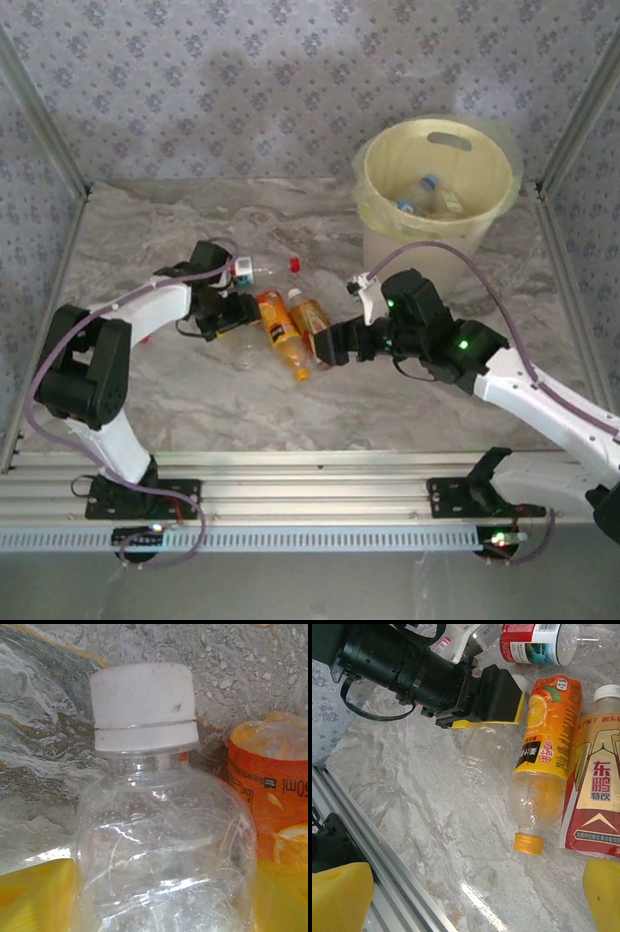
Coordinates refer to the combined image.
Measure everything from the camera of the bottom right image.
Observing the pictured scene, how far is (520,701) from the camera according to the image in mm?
282

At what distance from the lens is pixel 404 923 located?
1.141 feet

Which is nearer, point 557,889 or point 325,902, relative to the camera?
point 325,902

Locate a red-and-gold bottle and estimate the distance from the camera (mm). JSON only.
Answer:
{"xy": [603, 790], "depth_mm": 211}

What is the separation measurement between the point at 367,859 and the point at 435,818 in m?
0.151

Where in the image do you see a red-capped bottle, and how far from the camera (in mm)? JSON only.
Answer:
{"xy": [551, 640], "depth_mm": 310}

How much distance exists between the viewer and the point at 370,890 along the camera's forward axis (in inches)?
3.73

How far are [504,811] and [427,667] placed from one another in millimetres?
193

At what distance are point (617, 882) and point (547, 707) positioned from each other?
23.6 cm

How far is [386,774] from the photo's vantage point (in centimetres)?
47.9

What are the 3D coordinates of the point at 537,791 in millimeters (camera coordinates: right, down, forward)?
(73, 14, 254)

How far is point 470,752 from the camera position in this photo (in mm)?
389

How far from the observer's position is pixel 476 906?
30.3 cm

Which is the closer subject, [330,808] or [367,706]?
[330,808]

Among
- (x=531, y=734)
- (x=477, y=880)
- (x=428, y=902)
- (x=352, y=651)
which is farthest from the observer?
(x=428, y=902)

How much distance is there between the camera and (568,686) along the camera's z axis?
0.905ft

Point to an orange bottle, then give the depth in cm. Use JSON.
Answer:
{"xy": [548, 746], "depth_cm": 26.1}

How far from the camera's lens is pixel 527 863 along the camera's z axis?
0.288 m

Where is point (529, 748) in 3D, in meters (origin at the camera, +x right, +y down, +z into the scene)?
(0.069, -0.032, 0.272)

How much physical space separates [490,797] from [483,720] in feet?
0.391
